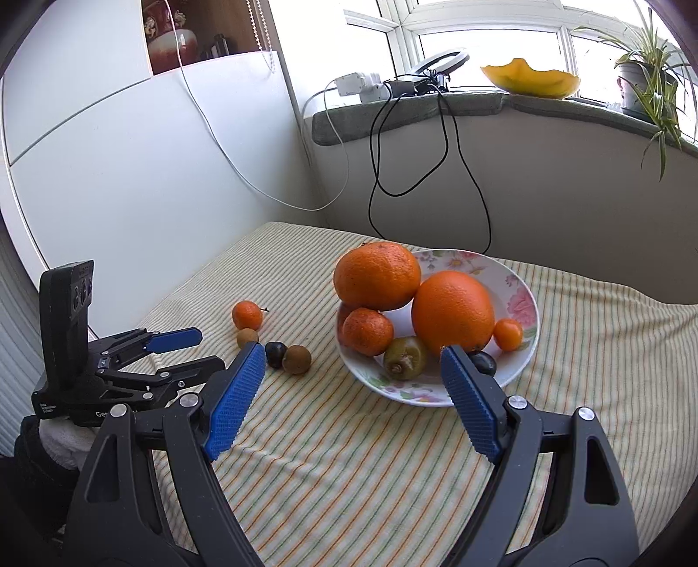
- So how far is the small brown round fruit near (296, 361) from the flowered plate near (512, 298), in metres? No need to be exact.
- ~0.20 m
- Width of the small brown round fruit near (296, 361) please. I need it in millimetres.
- ~26 mm
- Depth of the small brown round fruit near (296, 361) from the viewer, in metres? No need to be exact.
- ~0.23 m
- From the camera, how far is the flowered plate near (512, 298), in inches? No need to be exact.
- ~8 in
